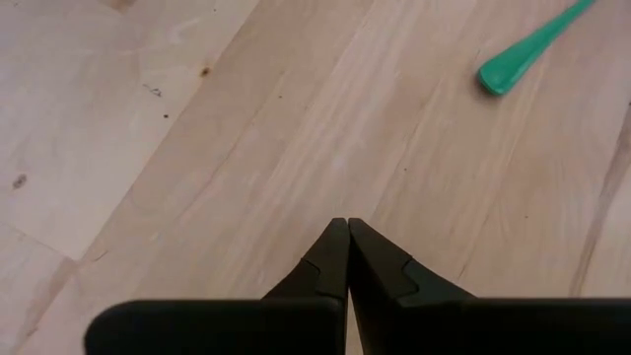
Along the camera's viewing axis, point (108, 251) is 0.124 m out.
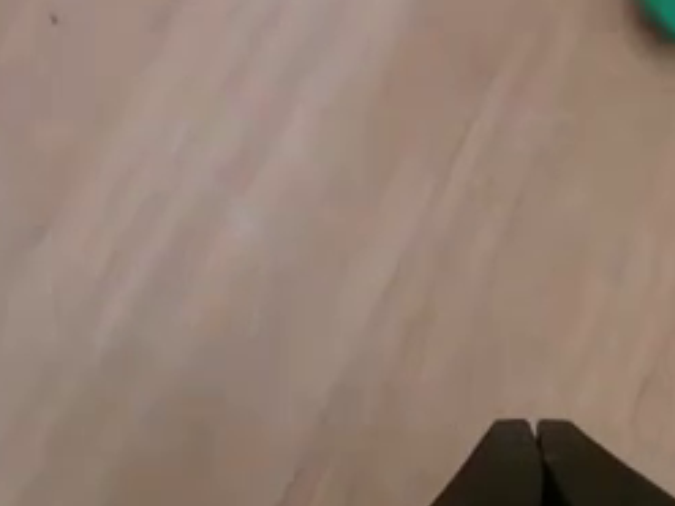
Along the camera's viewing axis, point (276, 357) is 0.133 m out.
